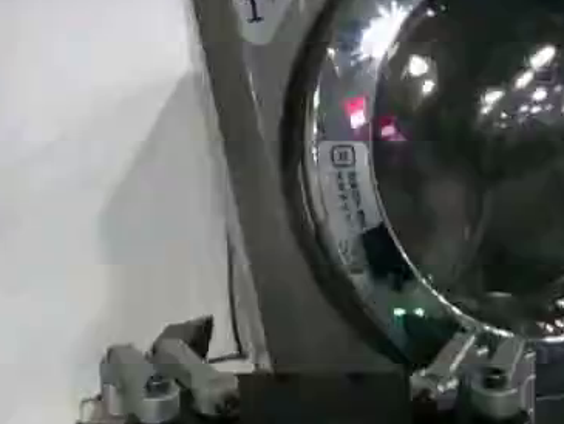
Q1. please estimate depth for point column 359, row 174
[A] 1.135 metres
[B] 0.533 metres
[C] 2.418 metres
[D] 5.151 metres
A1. [B] 0.533 metres

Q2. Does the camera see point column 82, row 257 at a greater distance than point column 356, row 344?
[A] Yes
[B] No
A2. [A] Yes

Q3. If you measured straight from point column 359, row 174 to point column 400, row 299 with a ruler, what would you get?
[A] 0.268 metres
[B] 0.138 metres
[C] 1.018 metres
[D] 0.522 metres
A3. [B] 0.138 metres

